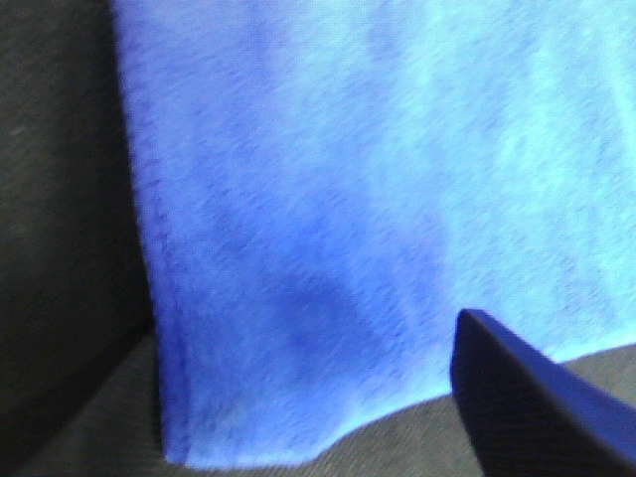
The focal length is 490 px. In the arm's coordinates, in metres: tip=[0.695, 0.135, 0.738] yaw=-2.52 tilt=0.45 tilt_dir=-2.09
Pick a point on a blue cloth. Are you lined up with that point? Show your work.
Blue cloth: at (359, 171)
Where the gripper would land: (315, 345)
Gap right in the image ≈ 0.014 m
Gap up in the image ≈ 0.042 m
Image right, in the arm's axes = (cos(yaw), sin(yaw)) = (cos(-2.52), sin(-2.52)) = (-0.813, -0.582)
Image up, in the arm's axes = (-sin(yaw), cos(yaw)) = (0.582, -0.813)
Move = gap right · image right + gap up · image up = 0.014 · (-0.813, -0.582) + 0.042 · (0.582, -0.813) = (0.013, -0.042) m
New position = tip + move = (0.695, 0.135) + (0.013, -0.042) = (0.708, 0.093) m
Length of the move = √(0.013² + (-0.042)²) = 0.044 m
Lined up (within 0.02 m)? 0.044 ≥ 0.02, so no
